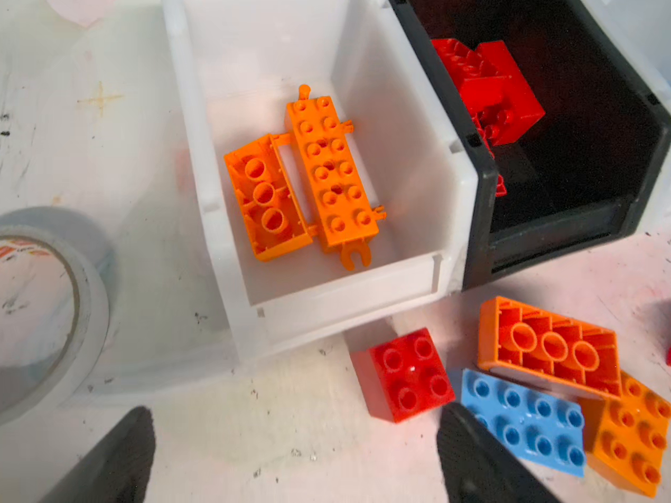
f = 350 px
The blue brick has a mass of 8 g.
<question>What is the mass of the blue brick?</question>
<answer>The blue brick has a mass of 8 g.</answer>
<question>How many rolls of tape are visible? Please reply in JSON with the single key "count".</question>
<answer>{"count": 1}</answer>
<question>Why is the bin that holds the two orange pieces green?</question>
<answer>It is white, not green.</answer>
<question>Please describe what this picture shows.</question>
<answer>The picture shows toy building bricks on a pale, marked surface, some loose and others inside a white bin and a black bin, with a roll of tape at the left and dark gripper fingers at the bottom edge.</answer>
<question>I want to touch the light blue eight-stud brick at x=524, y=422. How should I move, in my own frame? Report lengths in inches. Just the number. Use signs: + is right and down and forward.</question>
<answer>(+4.6, +3.3, +2.0)</answer>
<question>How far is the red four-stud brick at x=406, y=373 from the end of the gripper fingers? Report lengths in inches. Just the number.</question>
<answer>3.5</answer>
